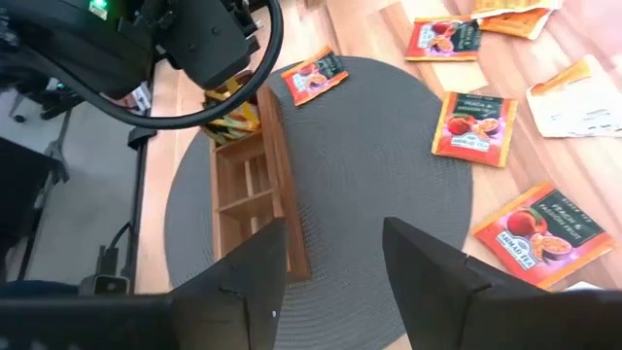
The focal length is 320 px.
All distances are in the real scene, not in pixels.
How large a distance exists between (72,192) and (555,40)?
7.918 ft

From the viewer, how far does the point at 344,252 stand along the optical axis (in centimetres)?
31.1

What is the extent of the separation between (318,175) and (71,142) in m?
2.543

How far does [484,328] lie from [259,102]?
0.346 meters

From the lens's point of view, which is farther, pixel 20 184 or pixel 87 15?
pixel 20 184

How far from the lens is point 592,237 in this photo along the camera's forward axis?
239 millimetres

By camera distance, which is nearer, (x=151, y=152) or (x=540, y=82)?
(x=540, y=82)

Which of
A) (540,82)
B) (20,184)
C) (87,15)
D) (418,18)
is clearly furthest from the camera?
(20,184)

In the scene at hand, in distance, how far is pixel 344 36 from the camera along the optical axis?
430 mm

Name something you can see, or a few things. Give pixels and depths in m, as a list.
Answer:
- white sachet [578, 97]: 0.278 m

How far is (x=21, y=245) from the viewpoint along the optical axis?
6.287ft

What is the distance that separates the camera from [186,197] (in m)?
0.422

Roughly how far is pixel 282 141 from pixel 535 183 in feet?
0.844

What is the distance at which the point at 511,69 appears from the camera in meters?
0.320

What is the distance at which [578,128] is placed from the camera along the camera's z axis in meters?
0.272

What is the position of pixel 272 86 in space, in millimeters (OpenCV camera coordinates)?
(-49, -128, 441)

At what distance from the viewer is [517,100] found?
0.306 meters

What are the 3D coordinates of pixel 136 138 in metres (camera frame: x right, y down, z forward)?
(-0.278, -0.063, 0.507)
